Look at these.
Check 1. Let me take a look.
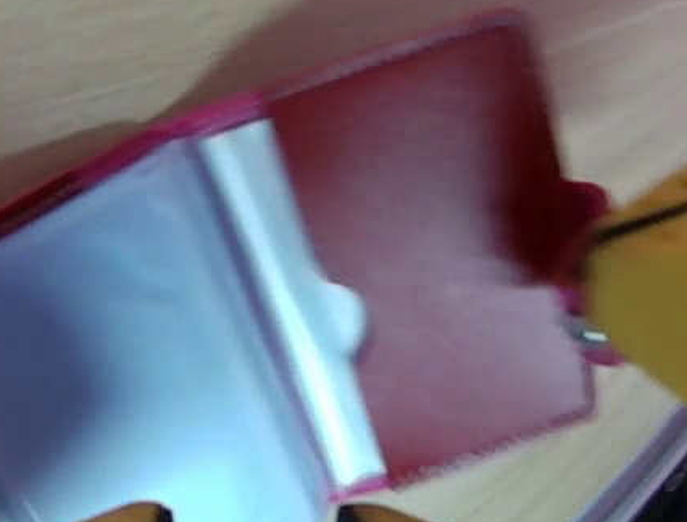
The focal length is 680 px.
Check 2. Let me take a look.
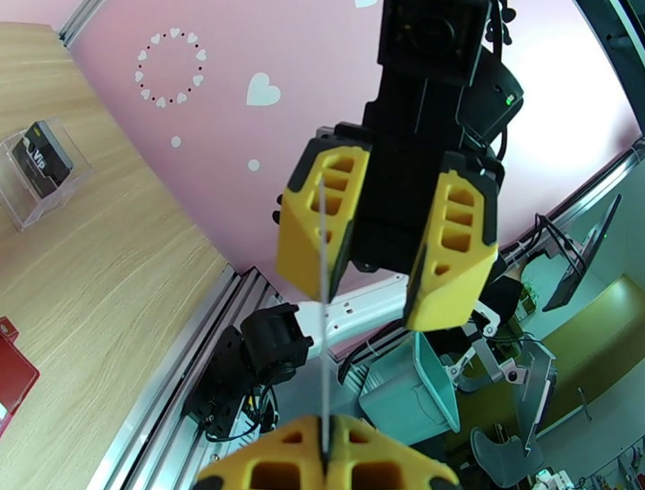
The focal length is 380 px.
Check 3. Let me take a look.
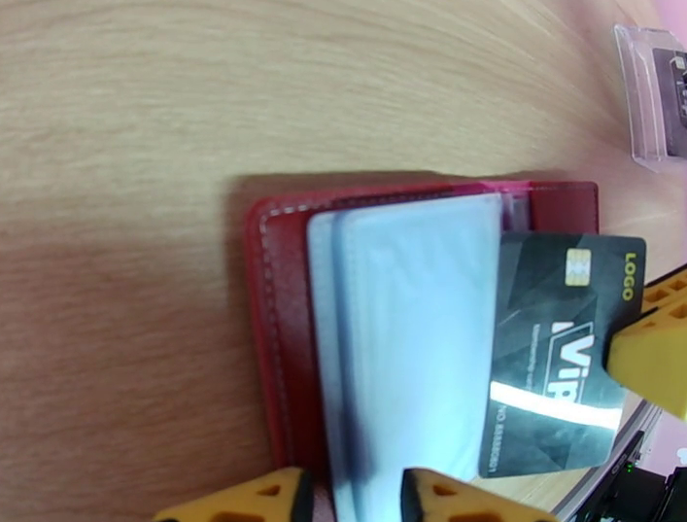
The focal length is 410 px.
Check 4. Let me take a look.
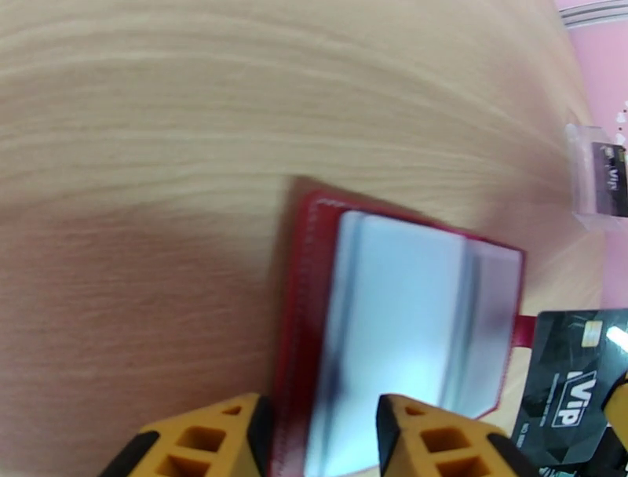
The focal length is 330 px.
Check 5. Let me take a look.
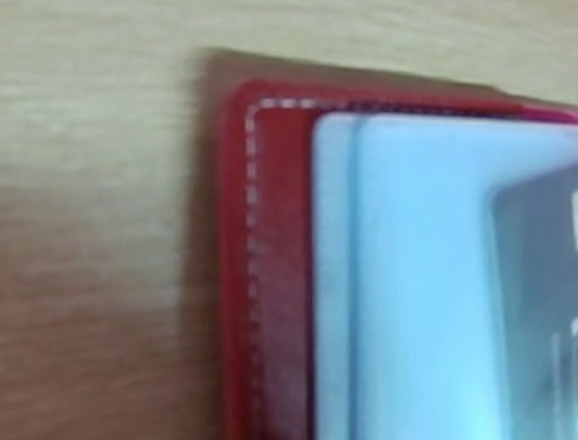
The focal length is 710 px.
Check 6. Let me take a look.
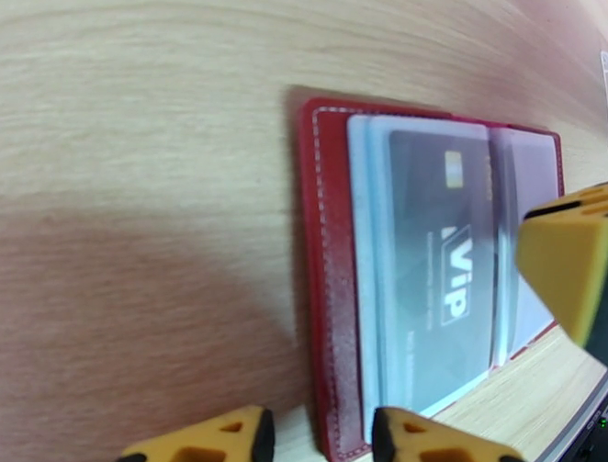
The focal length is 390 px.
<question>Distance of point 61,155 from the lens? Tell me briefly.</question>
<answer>Maybe 0.067 m.</answer>
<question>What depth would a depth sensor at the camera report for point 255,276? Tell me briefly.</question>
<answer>Point 255,276 sits about 0.091 m away.</answer>
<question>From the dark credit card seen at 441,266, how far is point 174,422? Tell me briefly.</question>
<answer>Approximately 0.086 m.</answer>
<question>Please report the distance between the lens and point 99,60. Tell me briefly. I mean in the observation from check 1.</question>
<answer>0.118 m.</answer>
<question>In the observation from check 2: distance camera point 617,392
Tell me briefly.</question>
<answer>Approximately 1.841 m.</answer>
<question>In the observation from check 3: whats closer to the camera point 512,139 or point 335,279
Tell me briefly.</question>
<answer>Pretty sure it's point 335,279.</answer>
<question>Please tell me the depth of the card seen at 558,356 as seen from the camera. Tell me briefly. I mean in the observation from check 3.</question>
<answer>It's 0.115 m away.</answer>
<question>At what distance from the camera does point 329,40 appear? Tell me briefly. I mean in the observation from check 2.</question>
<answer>Looks like 0.618 m.</answer>
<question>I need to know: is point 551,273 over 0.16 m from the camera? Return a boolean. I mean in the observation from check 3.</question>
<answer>False</answer>
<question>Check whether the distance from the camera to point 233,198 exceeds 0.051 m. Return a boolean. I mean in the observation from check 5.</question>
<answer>True</answer>
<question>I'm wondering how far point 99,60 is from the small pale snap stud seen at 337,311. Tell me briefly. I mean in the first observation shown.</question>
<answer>Roughly 0.071 m.</answer>
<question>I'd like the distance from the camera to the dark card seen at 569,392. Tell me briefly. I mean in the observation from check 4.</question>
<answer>Estimated at 0.105 m.</answer>
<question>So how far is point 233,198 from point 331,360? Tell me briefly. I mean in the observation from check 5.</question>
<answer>The distance is about 0.025 m.</answer>
